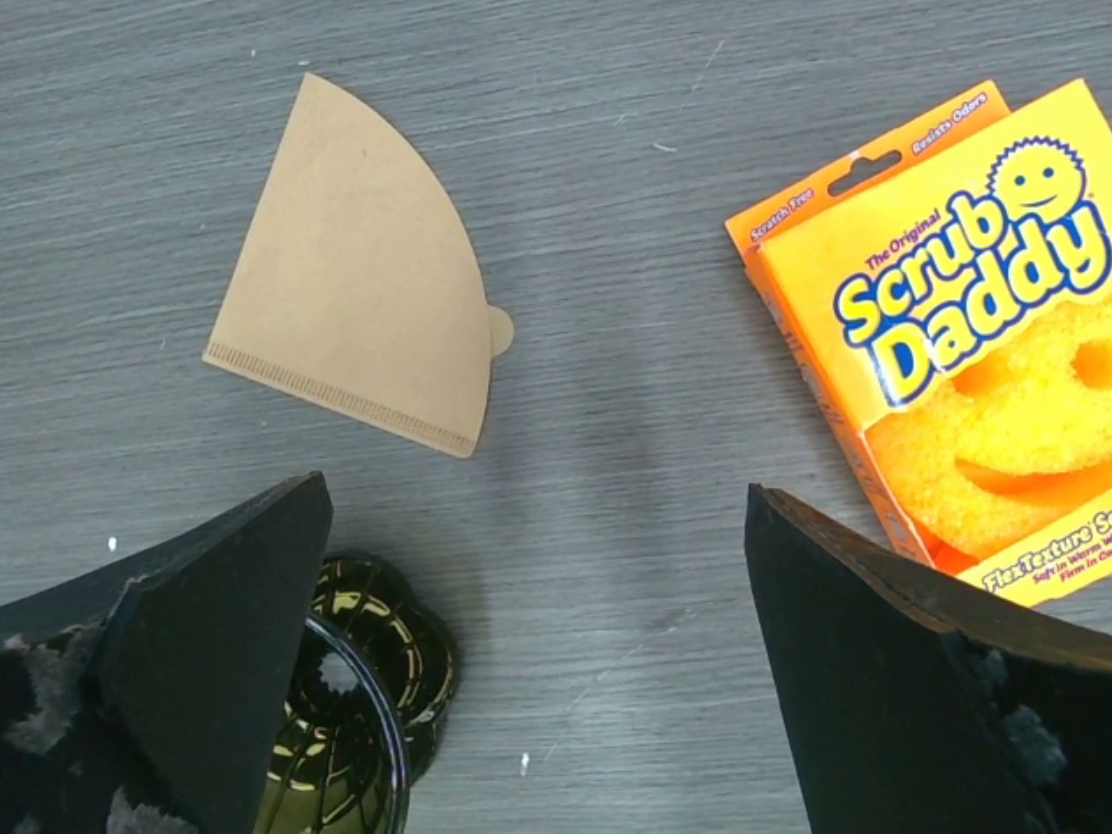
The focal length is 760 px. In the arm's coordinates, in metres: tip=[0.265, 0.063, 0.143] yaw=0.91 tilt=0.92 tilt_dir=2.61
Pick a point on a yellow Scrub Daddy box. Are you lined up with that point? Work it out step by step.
Yellow Scrub Daddy box: pixel (1054, 422)
Spot straight below the gripper: (595, 473)
Offset right in the image ≈ 0.138 m
Offset up in the image ≈ 0.018 m
Image right, in the arm's axes = (cos(yaw), sin(yaw)) = (cos(0.91), sin(0.91)) = (0.614, 0.790)
Image up, in the arm's axes = (-sin(yaw), cos(yaw)) = (-0.790, 0.614)
Move = offset right × image right + offset up × image up = 0.138 × (0.614, 0.790) + 0.018 × (-0.790, 0.614) = (0.071, 0.120) m
Target = tip + move = (0.265, 0.063) + (0.071, 0.120) = (0.336, 0.183) m
Length of the move = √(0.071² + 0.120²) = 0.139 m
Lined up (within 0.02 m)? 0.139 ≥ 0.02, so no
